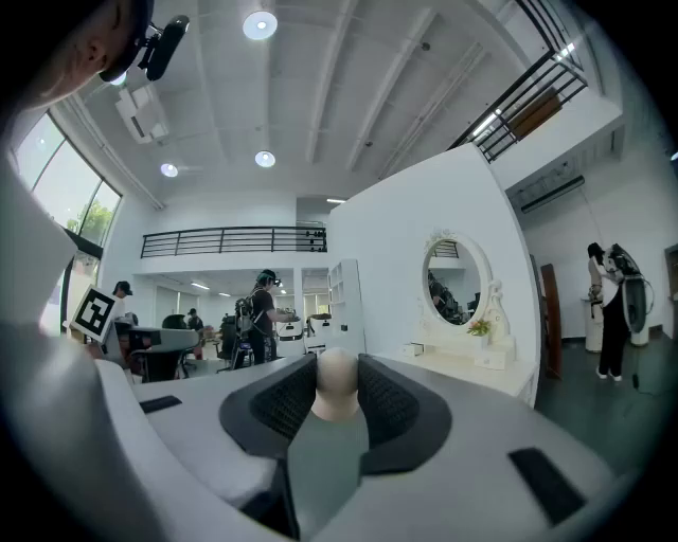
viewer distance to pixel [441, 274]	1.06 m
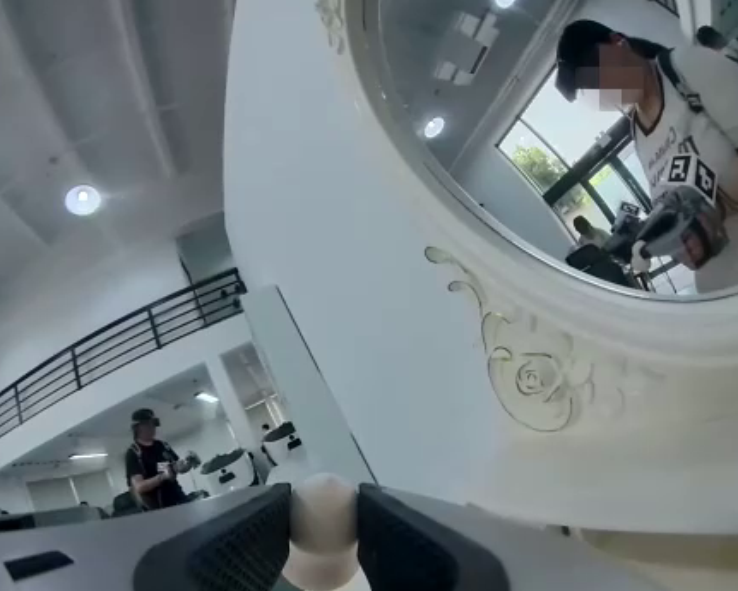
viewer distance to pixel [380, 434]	0.94 m
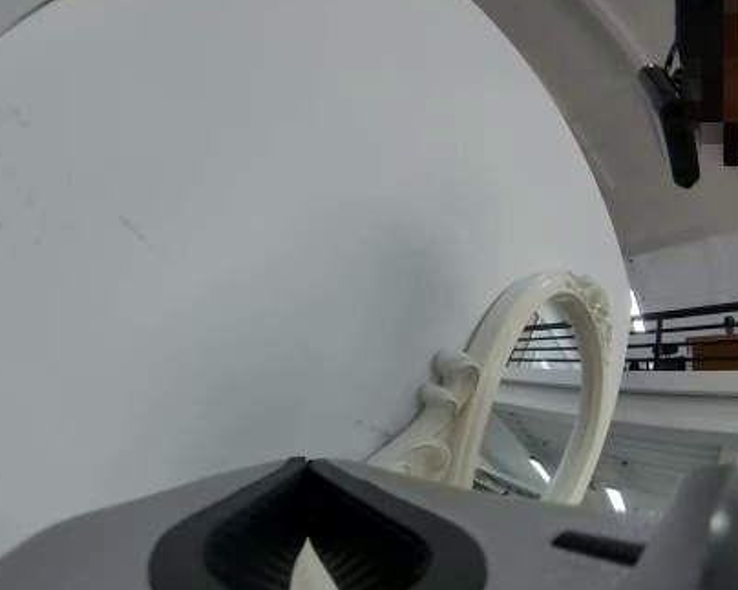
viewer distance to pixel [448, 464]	0.37 m
